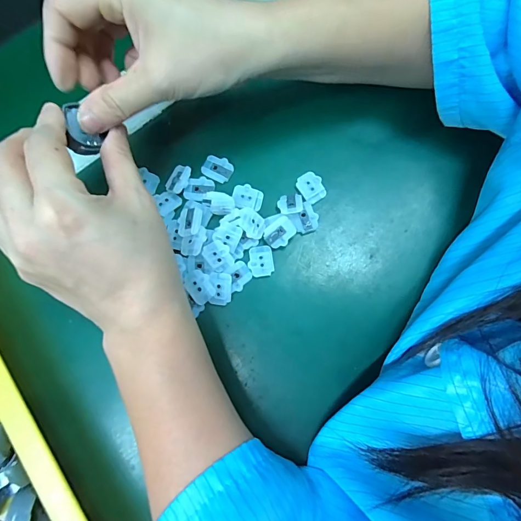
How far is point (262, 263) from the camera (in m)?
0.246
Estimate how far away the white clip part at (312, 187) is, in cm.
25.9
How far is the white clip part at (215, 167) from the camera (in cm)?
26.2
